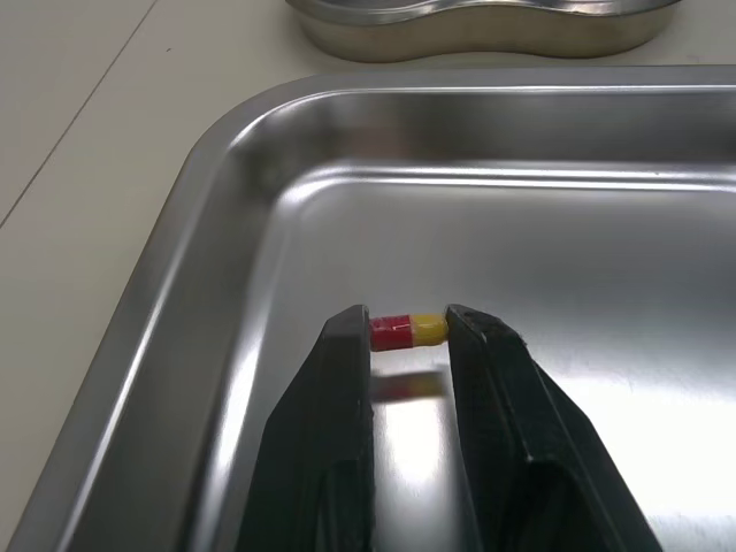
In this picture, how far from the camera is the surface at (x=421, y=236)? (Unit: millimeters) 144 mm
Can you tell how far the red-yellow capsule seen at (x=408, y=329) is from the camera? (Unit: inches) 3.8 in
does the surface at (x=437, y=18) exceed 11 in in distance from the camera Nope
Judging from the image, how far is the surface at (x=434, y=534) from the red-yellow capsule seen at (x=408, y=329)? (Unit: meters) 0.045 m
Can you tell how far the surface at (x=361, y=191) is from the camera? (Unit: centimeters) 15.6 cm
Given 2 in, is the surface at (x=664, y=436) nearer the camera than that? Nope
